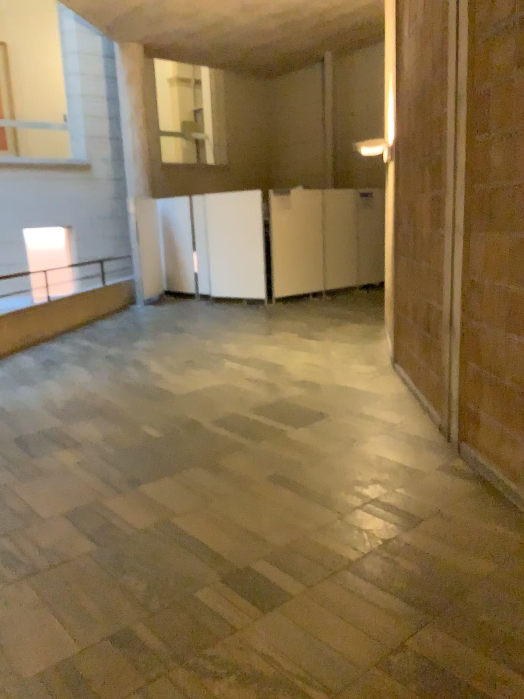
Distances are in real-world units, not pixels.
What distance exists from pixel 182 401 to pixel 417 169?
2.50 m

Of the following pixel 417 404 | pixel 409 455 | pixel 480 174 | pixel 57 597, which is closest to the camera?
pixel 57 597

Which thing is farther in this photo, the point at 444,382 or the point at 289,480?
the point at 444,382

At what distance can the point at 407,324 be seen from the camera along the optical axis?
4.76 metres

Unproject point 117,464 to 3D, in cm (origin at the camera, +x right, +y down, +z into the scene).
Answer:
(-88, 75, 360)

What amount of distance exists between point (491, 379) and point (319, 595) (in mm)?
1535

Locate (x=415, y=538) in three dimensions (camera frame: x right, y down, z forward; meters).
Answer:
(0.70, 0.89, 2.65)

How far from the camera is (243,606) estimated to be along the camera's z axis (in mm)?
2250

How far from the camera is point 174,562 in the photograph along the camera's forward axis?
255 centimetres

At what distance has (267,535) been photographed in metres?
2.74

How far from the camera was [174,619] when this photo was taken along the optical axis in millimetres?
2189

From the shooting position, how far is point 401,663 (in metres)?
1.94

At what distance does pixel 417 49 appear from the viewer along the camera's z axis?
3916mm

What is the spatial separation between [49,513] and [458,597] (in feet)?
6.61

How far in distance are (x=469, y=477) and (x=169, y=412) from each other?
2.24 metres

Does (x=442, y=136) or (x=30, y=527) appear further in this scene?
(x=442, y=136)

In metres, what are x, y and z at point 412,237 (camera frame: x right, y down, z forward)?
(1.14, -0.78, 4.40)

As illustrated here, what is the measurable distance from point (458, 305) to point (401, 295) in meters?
1.41

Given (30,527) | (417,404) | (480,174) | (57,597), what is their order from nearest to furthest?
1. (57,597)
2. (30,527)
3. (480,174)
4. (417,404)

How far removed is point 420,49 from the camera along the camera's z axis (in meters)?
3.85

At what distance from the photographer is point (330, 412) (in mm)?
4336

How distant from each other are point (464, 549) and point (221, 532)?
1098 mm
